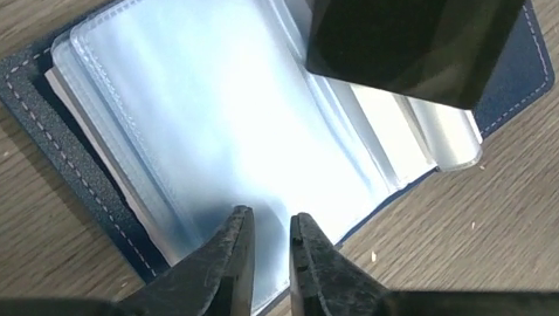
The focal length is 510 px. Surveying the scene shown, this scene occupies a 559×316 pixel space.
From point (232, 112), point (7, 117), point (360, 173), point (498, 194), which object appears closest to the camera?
point (7, 117)

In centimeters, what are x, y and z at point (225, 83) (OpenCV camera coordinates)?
(-1.6, -2.1, 14.6)

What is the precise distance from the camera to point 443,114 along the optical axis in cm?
16.0

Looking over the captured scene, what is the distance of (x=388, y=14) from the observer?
0.441 ft

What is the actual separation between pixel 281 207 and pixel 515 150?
4.43 inches

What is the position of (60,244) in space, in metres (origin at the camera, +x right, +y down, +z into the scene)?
(-0.059, 0.023, 0.135)

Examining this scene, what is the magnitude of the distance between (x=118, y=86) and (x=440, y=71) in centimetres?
8.7

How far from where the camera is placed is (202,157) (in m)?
0.146

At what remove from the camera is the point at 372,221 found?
181 mm

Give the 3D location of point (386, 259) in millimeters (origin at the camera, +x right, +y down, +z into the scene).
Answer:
(39, 37, 185)

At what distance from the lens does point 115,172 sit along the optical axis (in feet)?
0.446

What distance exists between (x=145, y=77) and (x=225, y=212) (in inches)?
1.78

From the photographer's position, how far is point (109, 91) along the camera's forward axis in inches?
5.24

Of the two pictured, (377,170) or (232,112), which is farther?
(377,170)

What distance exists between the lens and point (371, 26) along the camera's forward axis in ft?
0.452

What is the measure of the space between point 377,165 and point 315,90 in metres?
0.035

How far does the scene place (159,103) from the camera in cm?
13.9

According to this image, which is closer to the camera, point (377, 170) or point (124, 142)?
point (124, 142)

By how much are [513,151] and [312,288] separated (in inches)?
6.19

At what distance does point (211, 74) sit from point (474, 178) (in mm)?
118

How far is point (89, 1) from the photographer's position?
0.135m

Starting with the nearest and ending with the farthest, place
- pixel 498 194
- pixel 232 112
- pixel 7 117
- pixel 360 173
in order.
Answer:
pixel 7 117, pixel 232 112, pixel 360 173, pixel 498 194
